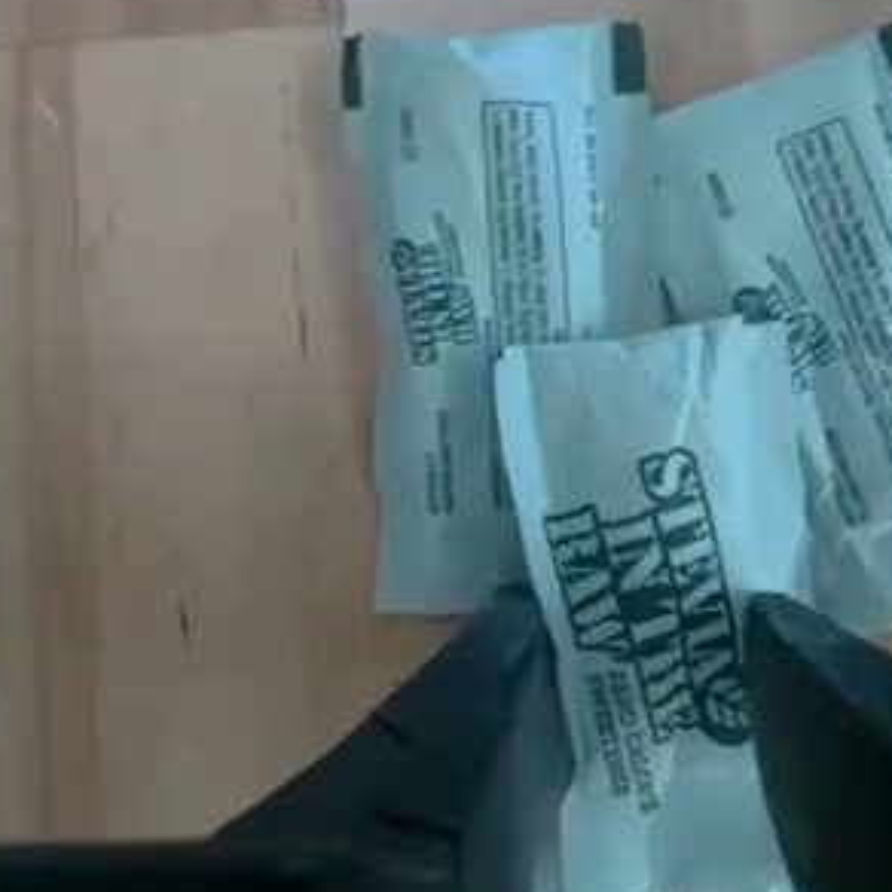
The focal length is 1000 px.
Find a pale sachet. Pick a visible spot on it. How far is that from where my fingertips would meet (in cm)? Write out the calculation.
Where the fingertips would meet: pixel (661, 625), depth ≈ 10.9 cm
Pale sachet: pixel (496, 120), depth ≈ 10.8 cm
Forward = object depth - fingertip depth = 10.8 - 10.9 = -0.1 cm
Right of the fingertips ≈ -1.8 cm
Down from the fingertips ≈ -5.5 cm
Distance = √(forward² + right² + down²) = √((-0.1)² + (-1.8)² + (-5.5)²) = 5.8 cm
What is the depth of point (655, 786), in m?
0.11
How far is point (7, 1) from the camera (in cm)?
10.5
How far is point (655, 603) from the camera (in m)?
0.10
